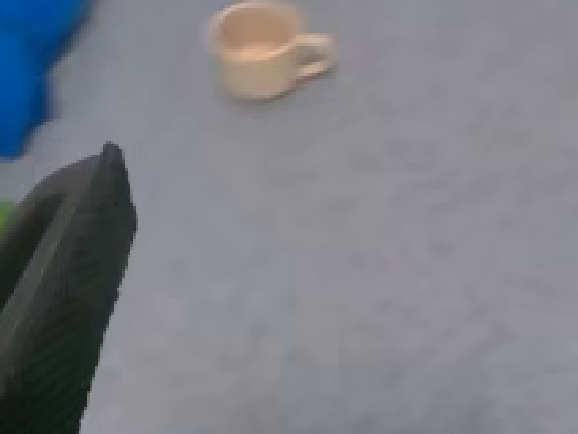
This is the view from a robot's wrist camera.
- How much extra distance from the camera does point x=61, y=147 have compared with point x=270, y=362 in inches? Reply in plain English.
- Seen from the camera, point x=61, y=147 lies further off than point x=270, y=362 by about 3.9 inches.
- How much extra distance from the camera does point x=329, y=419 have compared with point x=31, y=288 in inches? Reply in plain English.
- Seen from the camera, point x=329, y=419 lies further off than point x=31, y=288 by about 12.8 inches.
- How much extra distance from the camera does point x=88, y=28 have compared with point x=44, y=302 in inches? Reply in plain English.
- Seen from the camera, point x=88, y=28 lies further off than point x=44, y=302 by about 20.2 inches.
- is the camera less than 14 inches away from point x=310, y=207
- no
